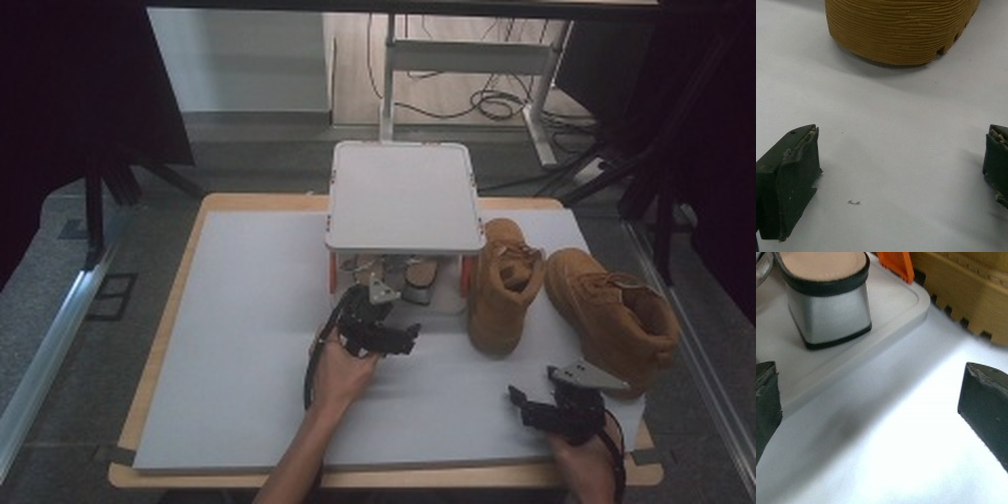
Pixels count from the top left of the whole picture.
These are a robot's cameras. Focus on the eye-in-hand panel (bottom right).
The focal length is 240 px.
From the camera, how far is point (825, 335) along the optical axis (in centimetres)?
15.3

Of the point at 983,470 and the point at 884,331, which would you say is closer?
the point at 983,470

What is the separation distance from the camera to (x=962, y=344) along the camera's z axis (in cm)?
19.8

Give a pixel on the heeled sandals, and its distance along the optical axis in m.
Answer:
(827,302), 0.133 m

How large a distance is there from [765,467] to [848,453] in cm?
4.8

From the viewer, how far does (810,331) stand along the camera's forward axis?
150mm

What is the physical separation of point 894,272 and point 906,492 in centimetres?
17.9

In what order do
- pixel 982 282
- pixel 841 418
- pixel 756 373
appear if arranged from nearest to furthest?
pixel 756 373 < pixel 841 418 < pixel 982 282

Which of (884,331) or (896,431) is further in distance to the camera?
(884,331)

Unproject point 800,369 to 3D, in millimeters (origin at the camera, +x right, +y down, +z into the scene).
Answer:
(-55, -6, 154)

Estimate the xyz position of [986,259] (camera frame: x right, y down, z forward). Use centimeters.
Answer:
(6.9, -7.9, 16.7)

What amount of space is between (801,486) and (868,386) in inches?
2.96

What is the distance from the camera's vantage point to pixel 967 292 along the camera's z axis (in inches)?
7.26

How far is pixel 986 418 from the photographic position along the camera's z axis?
9.2cm

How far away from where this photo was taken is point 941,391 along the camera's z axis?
171 millimetres

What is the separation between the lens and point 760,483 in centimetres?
12.2

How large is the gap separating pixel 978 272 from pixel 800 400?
150mm

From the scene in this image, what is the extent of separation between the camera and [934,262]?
0.638ft
